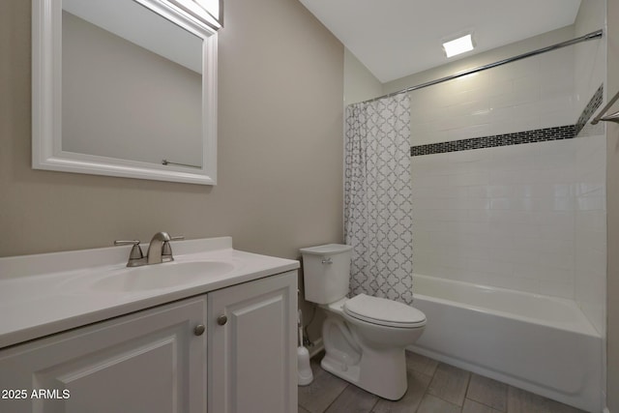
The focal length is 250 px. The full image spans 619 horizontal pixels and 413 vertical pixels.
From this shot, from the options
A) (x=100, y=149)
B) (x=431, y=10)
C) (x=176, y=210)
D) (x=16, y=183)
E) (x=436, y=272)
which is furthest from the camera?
(x=436, y=272)

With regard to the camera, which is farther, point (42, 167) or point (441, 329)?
point (441, 329)

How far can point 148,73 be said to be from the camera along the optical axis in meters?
1.08

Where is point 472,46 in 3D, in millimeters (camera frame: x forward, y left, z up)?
(2047, -1351, 1323)

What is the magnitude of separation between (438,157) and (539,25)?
117 cm

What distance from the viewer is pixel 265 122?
1507 mm

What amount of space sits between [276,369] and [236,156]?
1022 millimetres

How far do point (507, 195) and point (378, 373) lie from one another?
1810 millimetres

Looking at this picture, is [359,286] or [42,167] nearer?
[42,167]

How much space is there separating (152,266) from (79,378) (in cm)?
47

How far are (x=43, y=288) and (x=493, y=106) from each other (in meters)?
3.03

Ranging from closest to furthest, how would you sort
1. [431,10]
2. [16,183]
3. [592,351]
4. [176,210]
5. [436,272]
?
1. [16,183]
2. [176,210]
3. [592,351]
4. [431,10]
5. [436,272]

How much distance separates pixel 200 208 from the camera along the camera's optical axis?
1.21 metres

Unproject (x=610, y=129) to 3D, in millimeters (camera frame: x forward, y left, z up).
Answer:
(1242, -1516, 389)

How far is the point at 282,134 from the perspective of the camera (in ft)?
5.31

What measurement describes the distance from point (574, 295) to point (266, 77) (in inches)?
106

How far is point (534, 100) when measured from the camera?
6.66ft

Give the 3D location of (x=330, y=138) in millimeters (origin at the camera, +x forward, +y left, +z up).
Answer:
(2029, -171, 556)

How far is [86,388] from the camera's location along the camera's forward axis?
1.70ft

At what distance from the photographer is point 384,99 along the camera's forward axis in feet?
6.42

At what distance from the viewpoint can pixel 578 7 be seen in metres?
1.73

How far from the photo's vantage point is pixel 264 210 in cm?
149

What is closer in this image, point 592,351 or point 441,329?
point 592,351
